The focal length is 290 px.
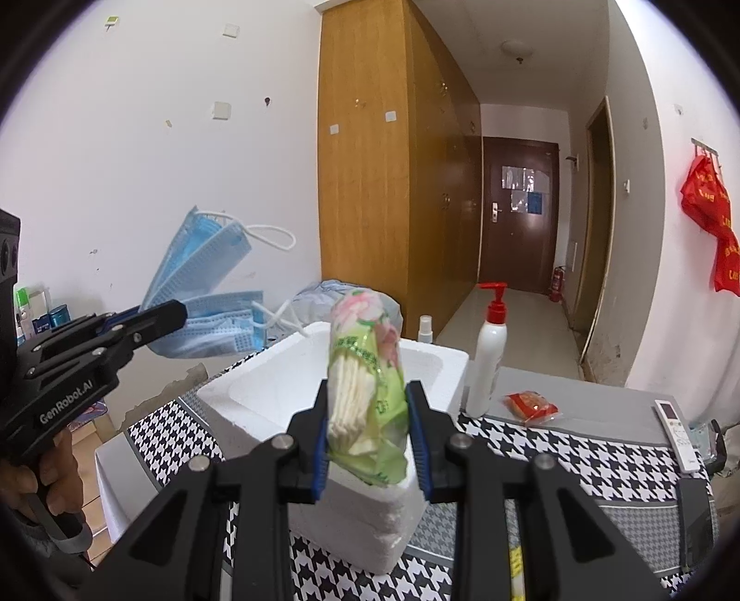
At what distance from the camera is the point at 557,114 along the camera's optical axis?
2331 millimetres

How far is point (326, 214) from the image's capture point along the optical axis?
160.9cm

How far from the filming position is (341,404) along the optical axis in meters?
0.088

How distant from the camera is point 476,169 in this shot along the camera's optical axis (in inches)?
112.76

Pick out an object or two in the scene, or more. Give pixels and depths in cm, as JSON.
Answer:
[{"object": "woven houndstooth cloth", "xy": [578, 444], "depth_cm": 29.6}, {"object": "hallway door", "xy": [521, 208], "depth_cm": 309.9}, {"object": "pump bottle", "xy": [486, 365], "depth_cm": 35.3}, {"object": "tissue pack", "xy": [366, 393], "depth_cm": 8.9}, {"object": "foam box", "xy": [259, 393], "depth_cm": 23.7}, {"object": "white box", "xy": [287, 398], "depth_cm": 27.2}]

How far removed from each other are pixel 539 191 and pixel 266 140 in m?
3.250

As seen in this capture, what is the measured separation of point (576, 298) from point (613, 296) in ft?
3.475

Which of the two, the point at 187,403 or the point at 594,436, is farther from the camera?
the point at 187,403

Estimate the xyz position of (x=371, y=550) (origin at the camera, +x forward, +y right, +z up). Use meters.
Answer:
(0.157, 0.001, -0.177)

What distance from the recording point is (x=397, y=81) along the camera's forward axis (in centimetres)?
110.2

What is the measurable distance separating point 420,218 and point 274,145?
892 millimetres

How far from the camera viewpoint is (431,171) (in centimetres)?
155.4

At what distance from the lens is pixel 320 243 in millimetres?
1705

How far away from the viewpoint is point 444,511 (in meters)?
0.245

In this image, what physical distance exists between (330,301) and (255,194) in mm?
691

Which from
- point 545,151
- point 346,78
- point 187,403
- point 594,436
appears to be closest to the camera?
point 594,436

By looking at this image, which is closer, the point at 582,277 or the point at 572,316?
the point at 582,277

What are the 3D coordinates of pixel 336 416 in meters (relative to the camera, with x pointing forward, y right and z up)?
(0.085, -0.011, -0.032)
